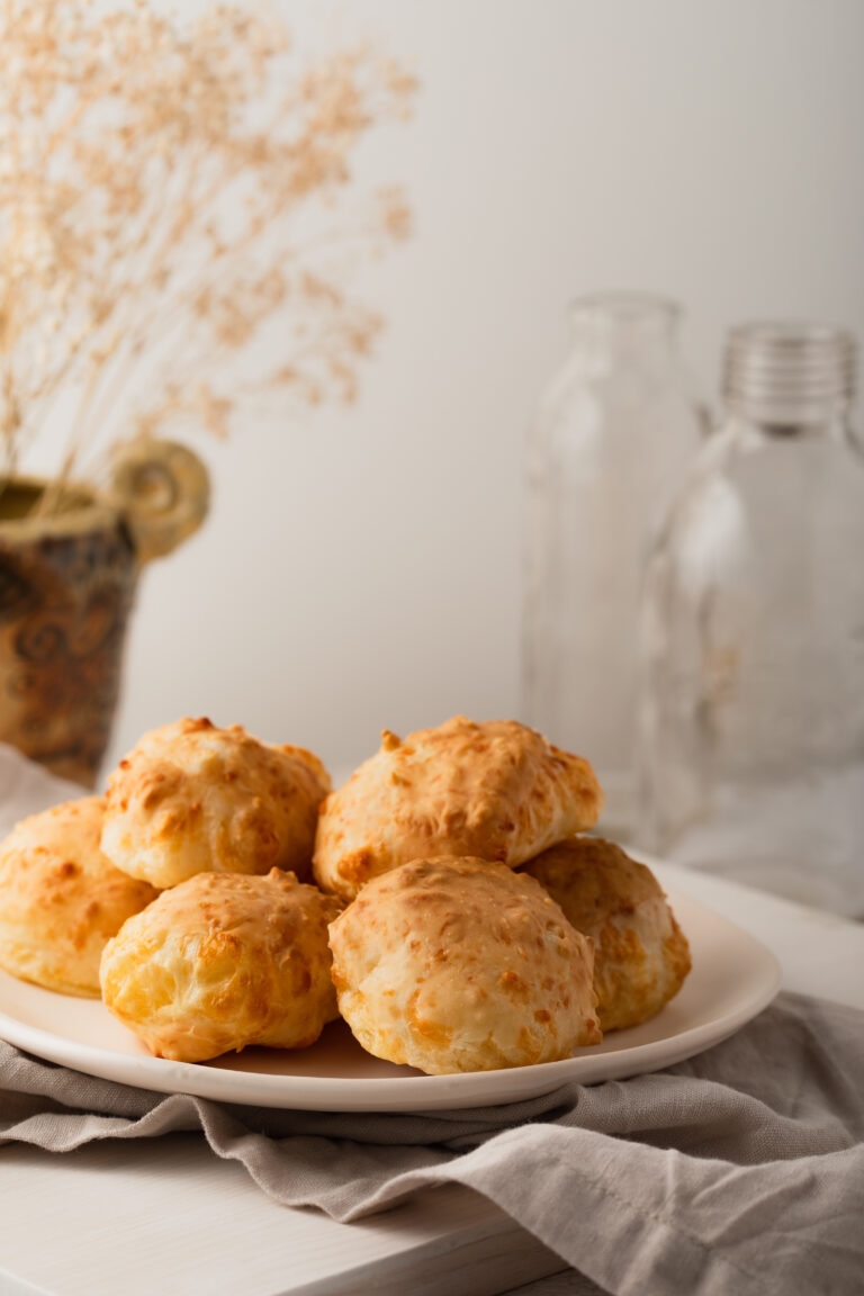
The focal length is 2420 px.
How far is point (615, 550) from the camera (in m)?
1.020
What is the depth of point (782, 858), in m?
0.945
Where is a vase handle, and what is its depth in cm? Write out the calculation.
Location: (159, 494)
Endpoints: (149, 437), (169, 552)
Size in pixels = √((169 − 149)² + (552 − 437)²) = 117 px
Physical size ≈ 4.6 cm
Distance from the camera = focal length × physical size ÷ size in pixels = 2420 × 4.6 ÷ 117 = 95.1 cm
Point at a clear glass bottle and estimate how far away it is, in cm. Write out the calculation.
Location: (600, 528)
Endpoints: (604, 827), (623, 295)
Size in pixels = √((623 − 604)² + (827 − 295)²) = 532 px
Physical size ≈ 22.3 cm
Distance from the camera = focal length × physical size ÷ size in pixels = 2420 × 22.3 ÷ 532 = 101.4 cm
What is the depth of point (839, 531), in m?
0.938
